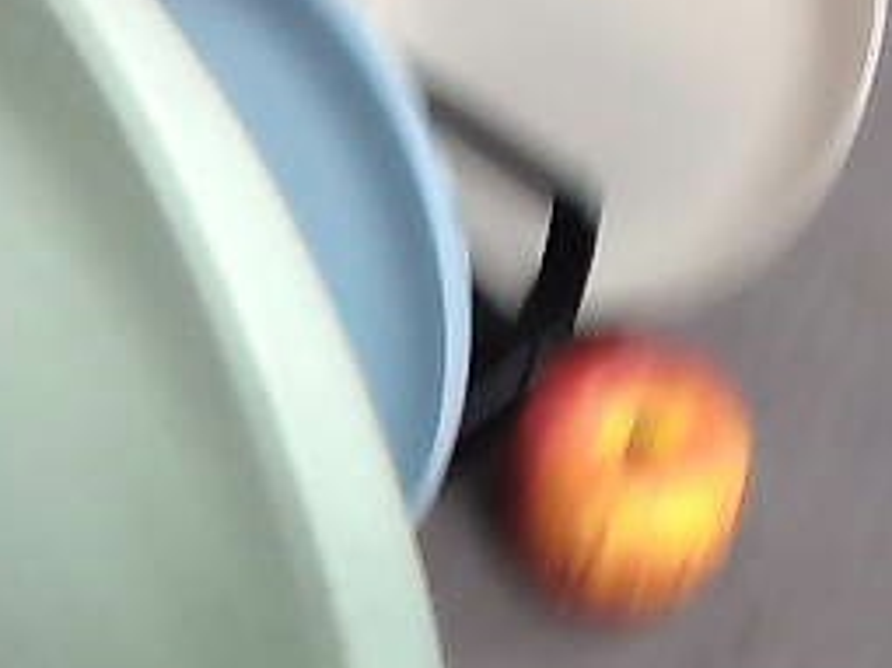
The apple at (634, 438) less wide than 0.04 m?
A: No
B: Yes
A
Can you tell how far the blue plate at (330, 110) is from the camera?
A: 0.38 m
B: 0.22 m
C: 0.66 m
A
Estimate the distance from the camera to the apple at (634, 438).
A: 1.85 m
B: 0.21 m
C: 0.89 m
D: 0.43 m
D
